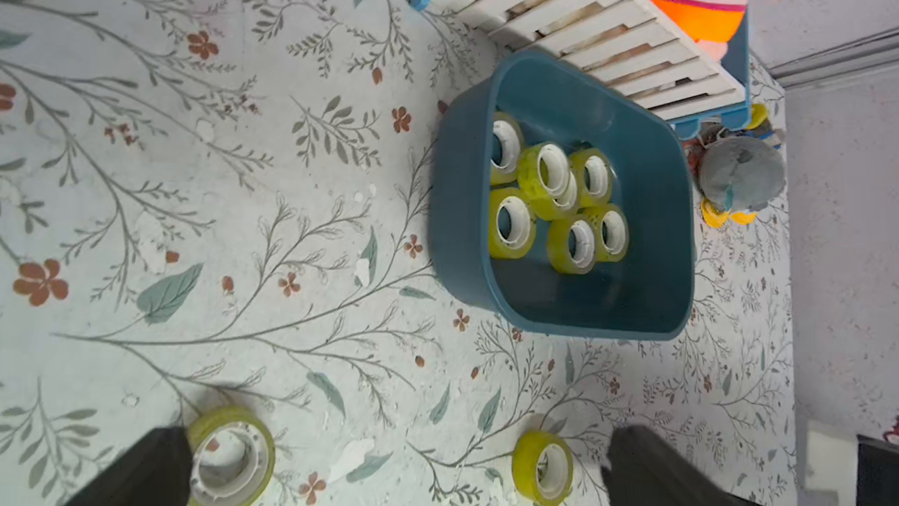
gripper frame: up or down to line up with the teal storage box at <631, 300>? down
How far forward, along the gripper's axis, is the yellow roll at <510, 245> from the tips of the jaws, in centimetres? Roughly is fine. 23cm
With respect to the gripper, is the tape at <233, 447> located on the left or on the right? left
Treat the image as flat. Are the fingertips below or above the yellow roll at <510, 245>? below
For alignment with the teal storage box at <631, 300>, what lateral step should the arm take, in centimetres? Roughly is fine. right: 20cm
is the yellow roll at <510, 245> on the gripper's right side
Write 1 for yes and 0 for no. 1
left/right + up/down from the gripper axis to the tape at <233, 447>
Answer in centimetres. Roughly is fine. left: 9cm, then down: 13cm
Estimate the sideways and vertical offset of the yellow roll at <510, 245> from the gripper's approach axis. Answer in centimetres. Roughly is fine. right: 7cm, then down: 10cm
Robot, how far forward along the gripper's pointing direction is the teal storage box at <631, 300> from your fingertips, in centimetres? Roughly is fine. 27cm
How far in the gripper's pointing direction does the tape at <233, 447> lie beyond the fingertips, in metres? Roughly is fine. 0.09m
